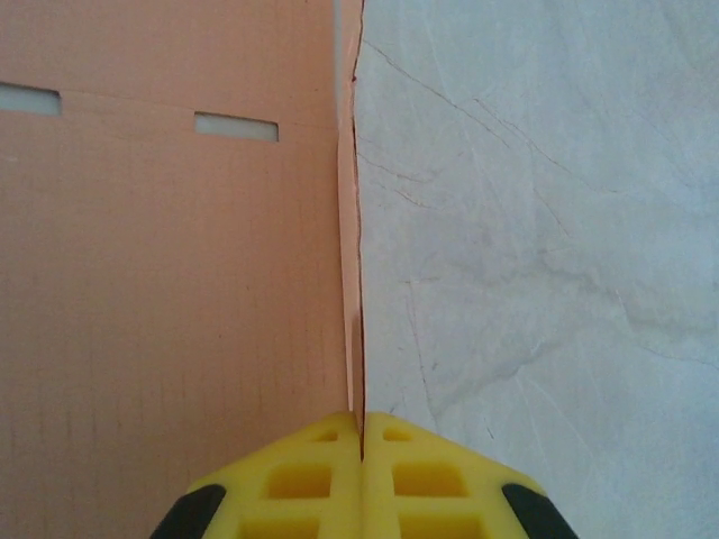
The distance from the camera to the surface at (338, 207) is 0.120 m.
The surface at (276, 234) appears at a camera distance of 0.108 m.
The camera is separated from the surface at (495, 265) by 0.148 m.
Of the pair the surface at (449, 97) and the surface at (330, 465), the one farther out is the surface at (449, 97).
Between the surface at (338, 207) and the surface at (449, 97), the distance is 0.055 m.
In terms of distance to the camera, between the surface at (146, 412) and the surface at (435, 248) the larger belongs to the surface at (435, 248).
